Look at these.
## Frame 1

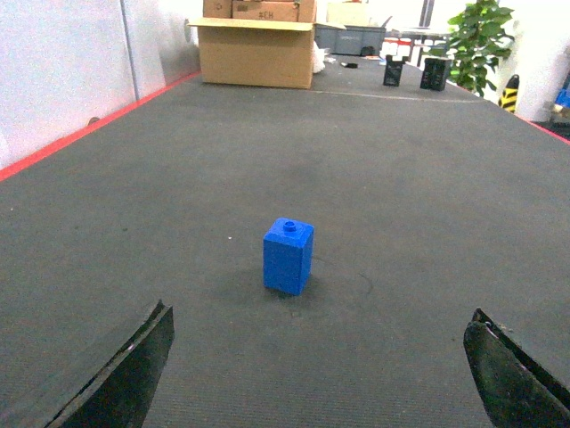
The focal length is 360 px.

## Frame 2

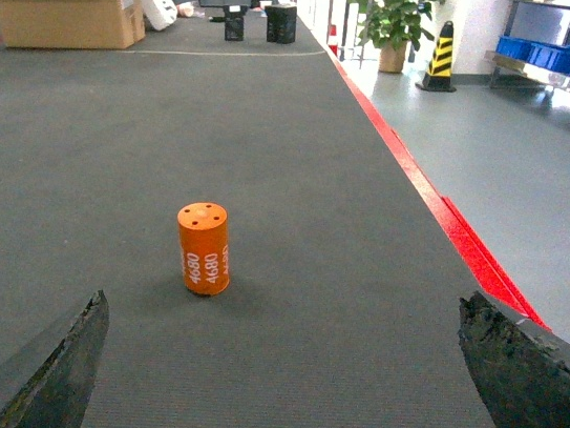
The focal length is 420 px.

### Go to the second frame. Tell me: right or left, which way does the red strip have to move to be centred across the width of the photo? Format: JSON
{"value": "left"}

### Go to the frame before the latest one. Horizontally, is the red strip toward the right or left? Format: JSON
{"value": "left"}

